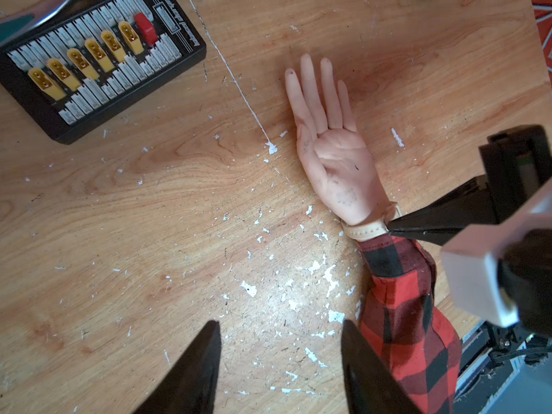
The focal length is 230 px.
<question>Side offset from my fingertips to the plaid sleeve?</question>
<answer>13.2 centimetres right</answer>
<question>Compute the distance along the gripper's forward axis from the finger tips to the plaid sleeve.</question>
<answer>Approximately 9.5 centimetres</answer>
